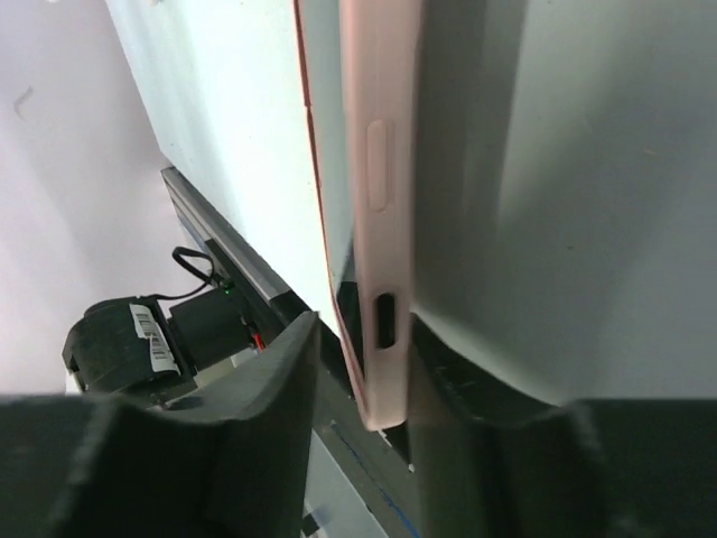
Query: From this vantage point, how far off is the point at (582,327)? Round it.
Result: roughly 10 centimeters
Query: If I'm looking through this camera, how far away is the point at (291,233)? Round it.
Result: roughly 24 centimeters
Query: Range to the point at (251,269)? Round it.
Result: roughly 38 centimeters
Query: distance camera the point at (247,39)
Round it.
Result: roughly 19 centimeters
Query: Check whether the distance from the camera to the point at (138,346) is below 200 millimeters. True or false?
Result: false
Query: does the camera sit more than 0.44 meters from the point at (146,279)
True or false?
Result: true
